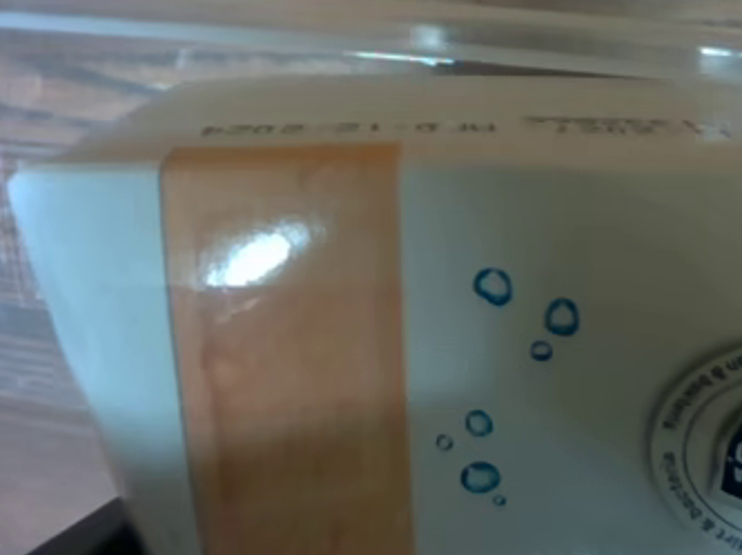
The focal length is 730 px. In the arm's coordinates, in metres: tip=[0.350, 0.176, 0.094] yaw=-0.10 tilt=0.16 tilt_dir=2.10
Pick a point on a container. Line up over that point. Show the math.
Container: at (14, 61)
Going straight down, the gripper lands at: (473, 498)
Offset right in the image ≈ -0.135 m
Offset up in the image ≈ 0.048 m
Image right, in the arm's axes = (cos(yaw), sin(yaw)) = (cos(-0.10), sin(-0.10)) = (0.995, -0.100)
Image up, in the arm's axes = (-sin(yaw), cos(yaw)) = (0.100, 0.995)
Move = offset right × image right + offset up × image up = -0.135 × (0.995, -0.100) + 0.048 × (0.100, 0.995) = (-0.130, 0.061) m
Target = tip + move = (0.350, 0.176) + (-0.130, 0.061) = (0.220, 0.237) m
Length of the move = √((-0.130)² + 0.061²) = 0.144 m
Already lined up (within 0.02 m)? 0.144 ≥ 0.02, so no
